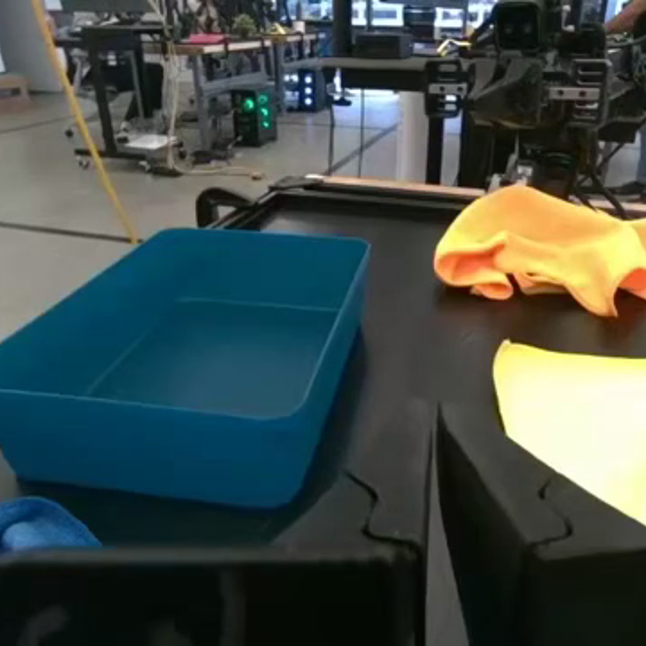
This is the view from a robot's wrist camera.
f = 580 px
Prompt: Suppose the blue towel at pixel (26, 523) moved straight down the image without any sideways drift. Would it end up in the right half of the frame?
Response: No

Prompt: Turning the picture 90 degrees clockwise into portrait, which half would hold the blue towel at pixel (26, 523), the bottom or top?
Response: Top

